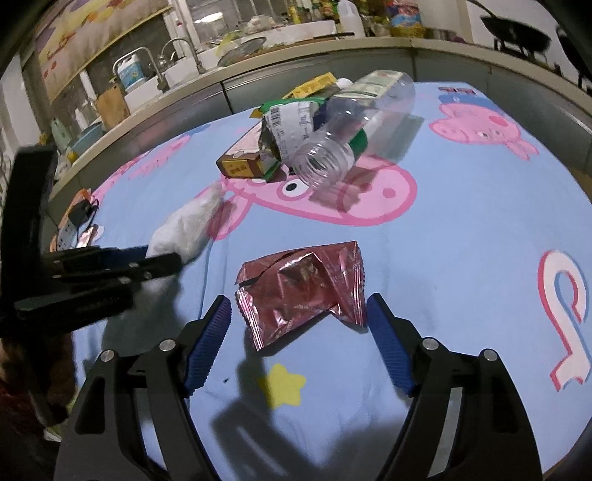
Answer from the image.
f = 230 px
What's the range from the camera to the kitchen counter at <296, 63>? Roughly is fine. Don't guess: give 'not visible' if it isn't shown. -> Its depth is about 59 cm.
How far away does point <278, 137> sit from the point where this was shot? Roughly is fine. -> I'd estimate 20 cm.
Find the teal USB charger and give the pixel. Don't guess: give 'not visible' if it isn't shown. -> not visible
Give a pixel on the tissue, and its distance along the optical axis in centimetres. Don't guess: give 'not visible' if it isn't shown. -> <189, 226>, 17 cm
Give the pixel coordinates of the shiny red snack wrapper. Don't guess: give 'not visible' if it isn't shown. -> <303, 285>
